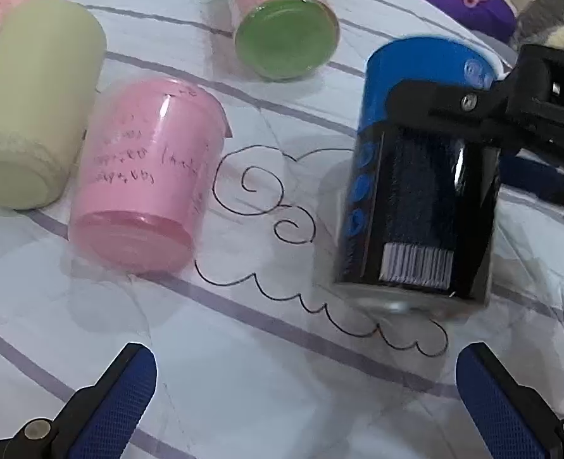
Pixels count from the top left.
Question: Say the depth of the round table at pixel (249, 454).
a) 13.6 centimetres
b) 2.8 centimetres
c) 4.7 centimetres
d) 8.0 centimetres
Answer: a) 13.6 centimetres

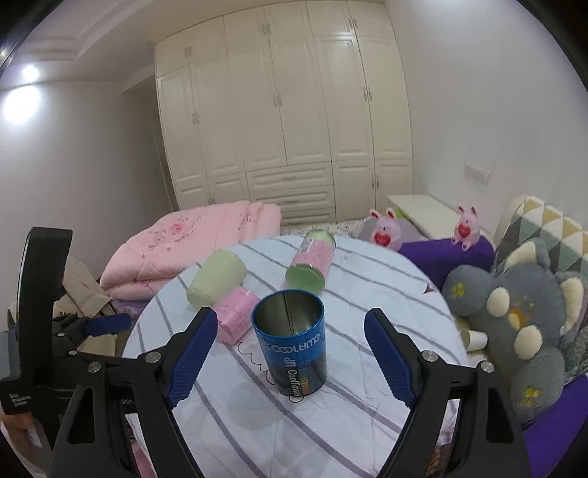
Question: Say the depth of the round striped table at pixel (367, 294).
a) 35.7 centimetres
b) 236.2 centimetres
c) 67.0 centimetres
d) 125.9 centimetres
Answer: a) 35.7 centimetres

